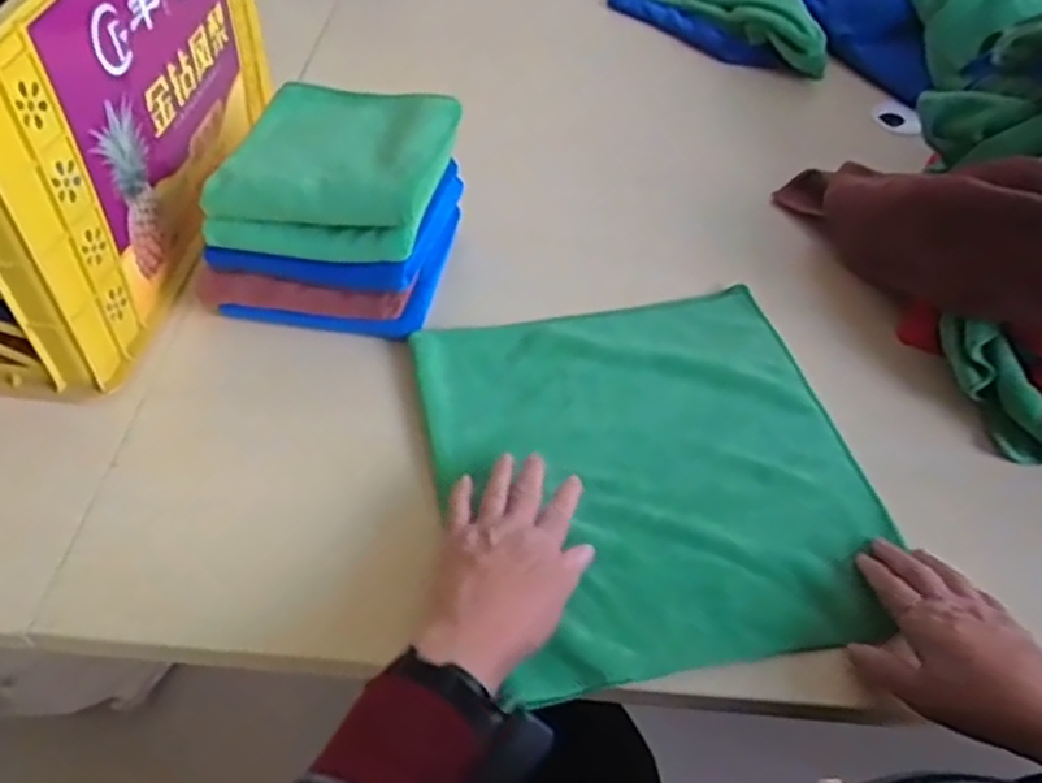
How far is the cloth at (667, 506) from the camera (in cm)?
66.5
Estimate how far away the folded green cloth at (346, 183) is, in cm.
69.4
